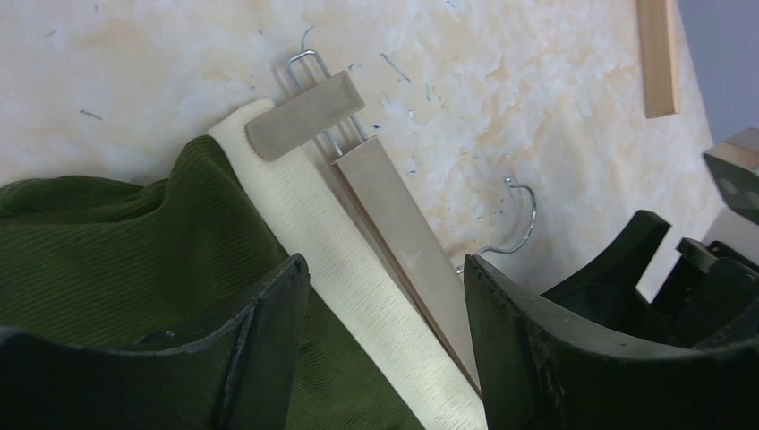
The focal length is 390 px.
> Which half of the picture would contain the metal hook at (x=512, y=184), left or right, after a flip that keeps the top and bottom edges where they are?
left
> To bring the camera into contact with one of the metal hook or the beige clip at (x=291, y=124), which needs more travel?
the metal hook
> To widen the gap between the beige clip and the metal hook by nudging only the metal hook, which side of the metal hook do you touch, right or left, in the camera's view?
left
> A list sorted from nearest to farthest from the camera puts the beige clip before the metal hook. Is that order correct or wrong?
correct
